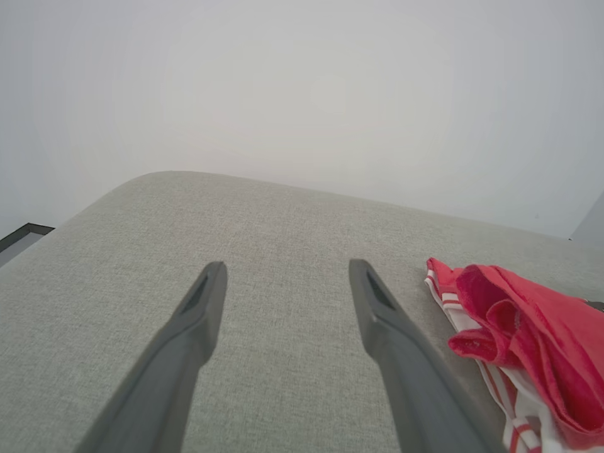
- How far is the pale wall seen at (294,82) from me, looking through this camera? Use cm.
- 58.3 centimetres
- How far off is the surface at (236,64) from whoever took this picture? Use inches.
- 22.7 inches
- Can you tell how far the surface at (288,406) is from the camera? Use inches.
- 7.7 inches
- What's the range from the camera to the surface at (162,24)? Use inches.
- 21.5 inches
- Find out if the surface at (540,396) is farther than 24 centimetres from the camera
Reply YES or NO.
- NO
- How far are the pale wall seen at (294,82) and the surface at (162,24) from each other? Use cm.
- 26.9 centimetres
